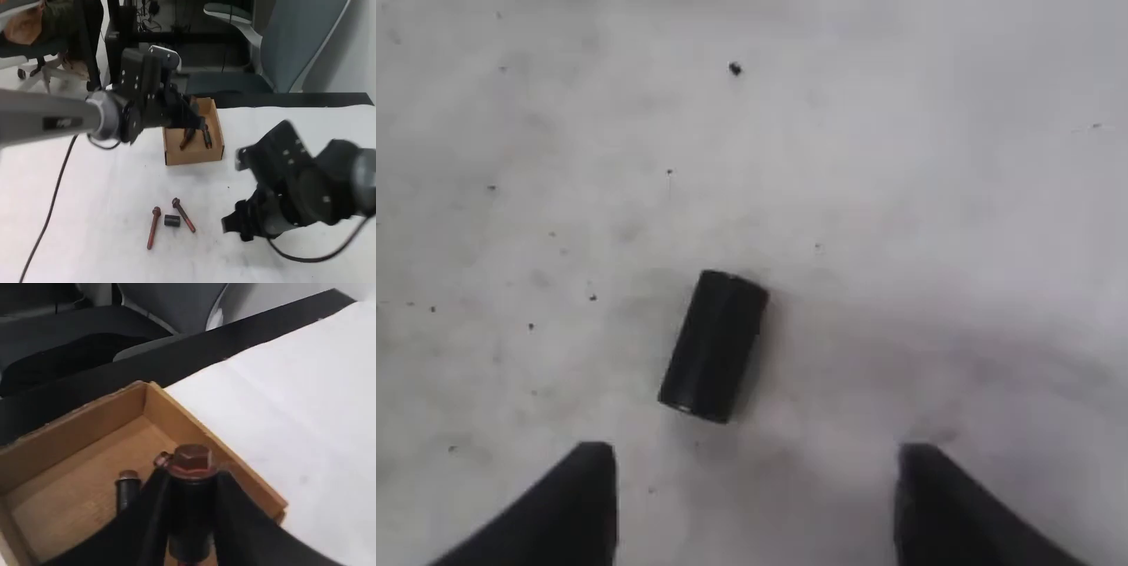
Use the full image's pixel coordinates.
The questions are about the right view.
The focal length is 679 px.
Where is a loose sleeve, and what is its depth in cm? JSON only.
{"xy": [713, 346], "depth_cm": 16.2}
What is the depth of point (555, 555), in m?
0.09
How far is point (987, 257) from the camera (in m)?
0.18
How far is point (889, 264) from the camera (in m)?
0.18
